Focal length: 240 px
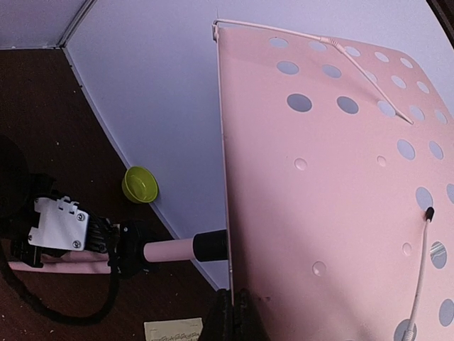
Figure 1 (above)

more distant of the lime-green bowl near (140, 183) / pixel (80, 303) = lime-green bowl near (140, 183)
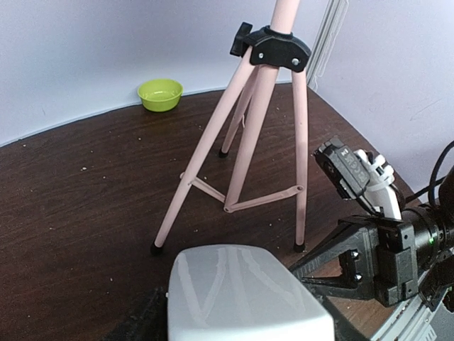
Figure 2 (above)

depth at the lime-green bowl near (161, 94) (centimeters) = 58
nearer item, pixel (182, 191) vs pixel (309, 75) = pixel (182, 191)
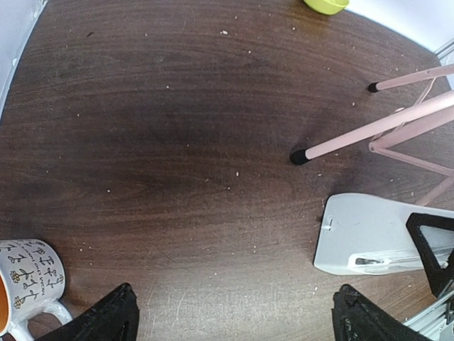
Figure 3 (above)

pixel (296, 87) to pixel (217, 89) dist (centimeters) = 13
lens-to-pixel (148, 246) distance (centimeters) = 26
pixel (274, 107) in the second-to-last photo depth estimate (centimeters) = 66
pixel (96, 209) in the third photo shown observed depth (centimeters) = 25
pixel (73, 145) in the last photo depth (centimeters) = 26
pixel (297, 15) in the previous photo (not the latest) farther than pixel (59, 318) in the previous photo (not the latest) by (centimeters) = 37
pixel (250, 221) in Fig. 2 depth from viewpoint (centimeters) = 42
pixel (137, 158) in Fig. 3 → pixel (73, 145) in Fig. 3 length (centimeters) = 9
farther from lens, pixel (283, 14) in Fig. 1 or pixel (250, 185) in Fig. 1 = pixel (283, 14) in Fig. 1
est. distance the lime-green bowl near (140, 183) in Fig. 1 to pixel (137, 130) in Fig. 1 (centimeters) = 16
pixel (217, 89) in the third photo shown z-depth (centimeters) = 32
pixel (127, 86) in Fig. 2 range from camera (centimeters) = 55
